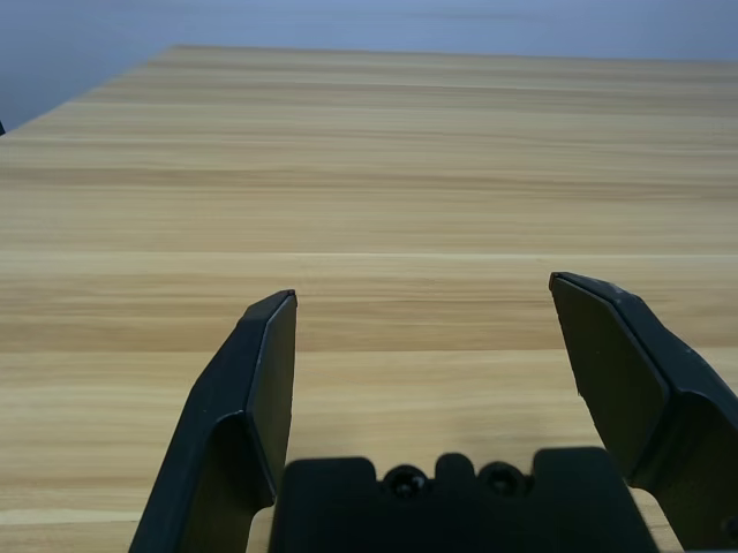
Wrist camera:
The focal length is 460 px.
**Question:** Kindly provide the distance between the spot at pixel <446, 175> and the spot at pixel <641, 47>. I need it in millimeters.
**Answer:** My estimate is 469 mm.

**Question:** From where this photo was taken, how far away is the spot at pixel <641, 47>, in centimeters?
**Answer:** Around 62.5 cm.

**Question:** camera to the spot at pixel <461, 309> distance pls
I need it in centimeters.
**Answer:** The spot at pixel <461, 309> sits about 26.2 cm away.

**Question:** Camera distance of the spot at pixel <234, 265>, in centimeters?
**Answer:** Approximately 27.7 cm.

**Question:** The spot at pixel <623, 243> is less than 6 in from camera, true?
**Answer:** no

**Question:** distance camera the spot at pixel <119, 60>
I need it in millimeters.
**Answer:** Maybe 608 mm.

